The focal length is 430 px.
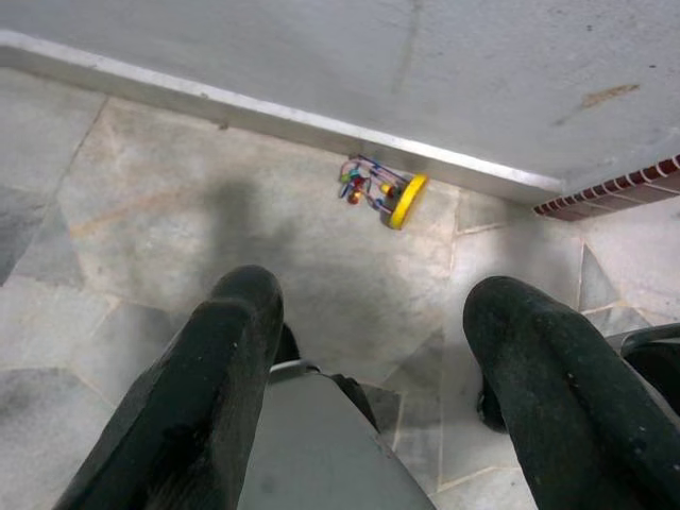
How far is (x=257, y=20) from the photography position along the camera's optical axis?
394 mm

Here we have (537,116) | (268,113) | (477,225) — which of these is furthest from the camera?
(477,225)

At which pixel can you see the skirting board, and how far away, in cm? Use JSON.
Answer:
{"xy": [213, 101], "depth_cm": 58.1}

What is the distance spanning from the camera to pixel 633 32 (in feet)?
0.985

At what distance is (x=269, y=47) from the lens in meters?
0.433

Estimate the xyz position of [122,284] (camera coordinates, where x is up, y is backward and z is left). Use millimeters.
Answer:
(-45, -628, 321)

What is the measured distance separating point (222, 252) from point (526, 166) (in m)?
0.438

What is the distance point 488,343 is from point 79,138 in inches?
27.99

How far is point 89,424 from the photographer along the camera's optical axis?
611mm

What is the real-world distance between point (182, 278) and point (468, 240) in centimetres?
43.0

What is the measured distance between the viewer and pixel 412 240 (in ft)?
2.155

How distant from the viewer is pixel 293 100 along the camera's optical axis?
53.9 cm

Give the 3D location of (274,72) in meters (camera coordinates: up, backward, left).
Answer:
(0.200, -0.481, 0.077)

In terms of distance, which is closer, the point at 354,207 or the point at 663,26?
the point at 663,26

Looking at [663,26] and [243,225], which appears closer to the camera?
[663,26]

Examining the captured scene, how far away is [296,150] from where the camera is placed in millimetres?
650

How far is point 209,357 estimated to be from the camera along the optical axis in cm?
6.4

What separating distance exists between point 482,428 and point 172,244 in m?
0.533
